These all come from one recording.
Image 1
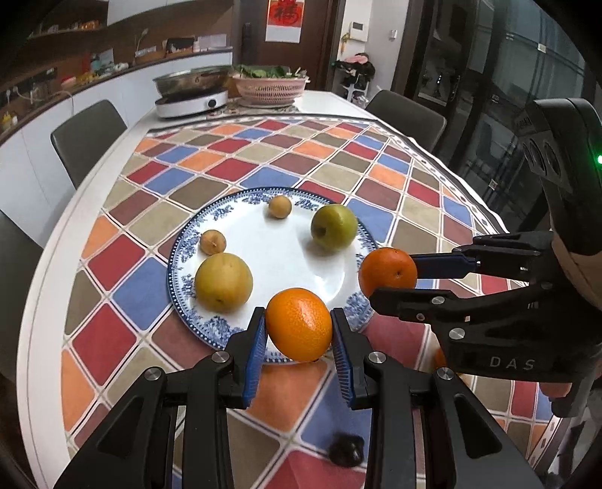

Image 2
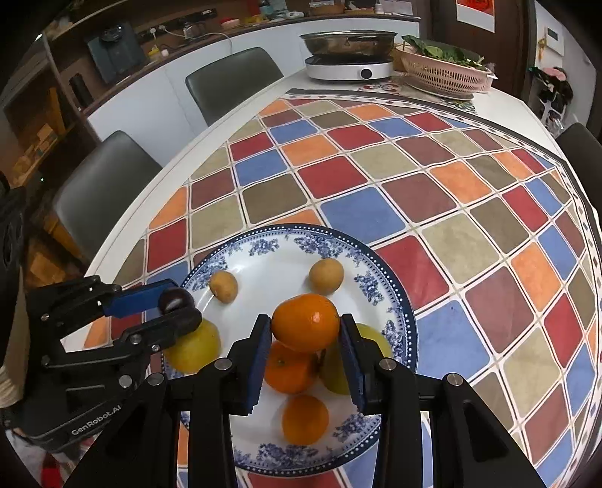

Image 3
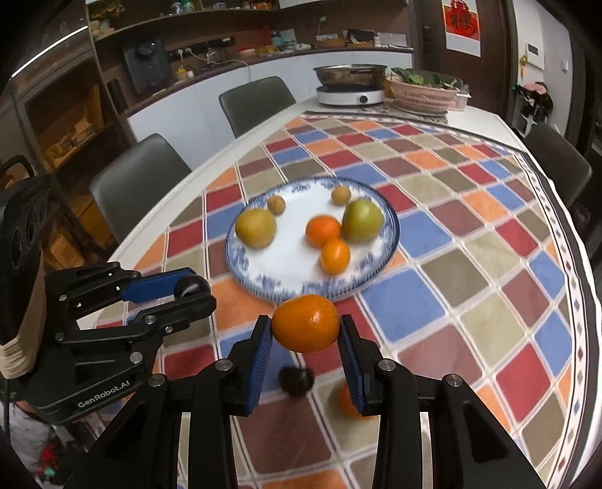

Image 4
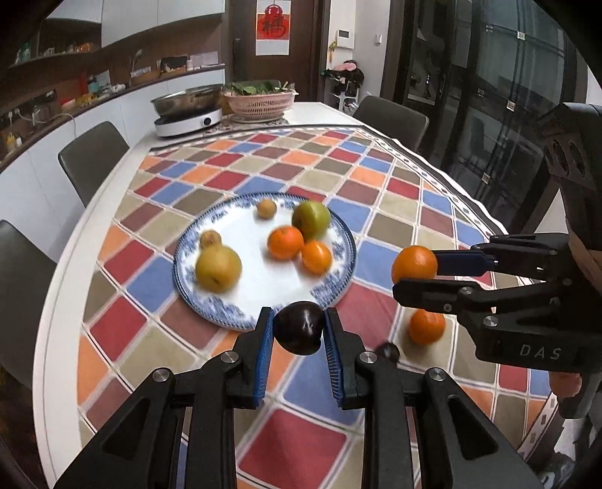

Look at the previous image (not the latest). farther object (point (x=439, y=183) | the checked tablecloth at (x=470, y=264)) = point (x=439, y=183)
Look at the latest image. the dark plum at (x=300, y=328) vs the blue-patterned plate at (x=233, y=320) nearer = dark plum
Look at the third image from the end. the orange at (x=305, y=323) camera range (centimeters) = 11
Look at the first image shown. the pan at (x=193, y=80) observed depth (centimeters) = 47
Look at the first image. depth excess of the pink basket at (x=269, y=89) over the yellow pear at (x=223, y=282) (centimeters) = 37
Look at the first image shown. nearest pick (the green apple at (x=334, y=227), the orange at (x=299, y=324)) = orange
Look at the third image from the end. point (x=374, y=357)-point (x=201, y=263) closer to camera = point (x=374, y=357)
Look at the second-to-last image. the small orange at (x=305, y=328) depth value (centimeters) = 11
